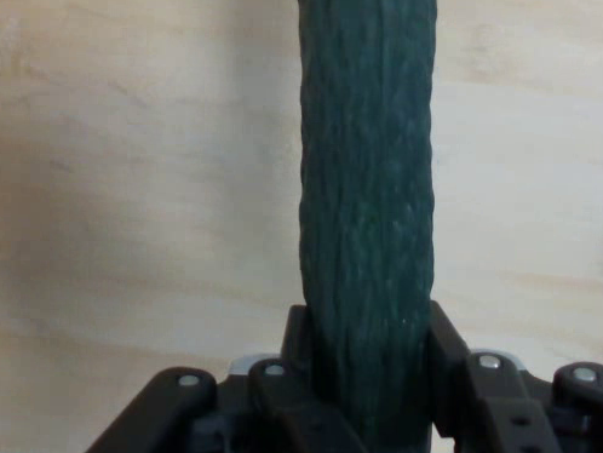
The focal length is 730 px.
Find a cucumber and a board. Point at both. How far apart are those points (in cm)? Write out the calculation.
Cucumber: at (365, 188), depth ≈ 16.9 cm
Board: at (99, 213), depth ≈ 28.6 cm
Gap across the image ≈ 8.4 cm
Depth gap = 28.6 − 16.9 = 11.7 cm
Distance = √(gap across the image² + depth gap²) = √(8.4² + 11.7²) = 14.4 cm
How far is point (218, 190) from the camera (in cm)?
28.9
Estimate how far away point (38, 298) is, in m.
0.281
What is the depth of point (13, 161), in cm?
28.6
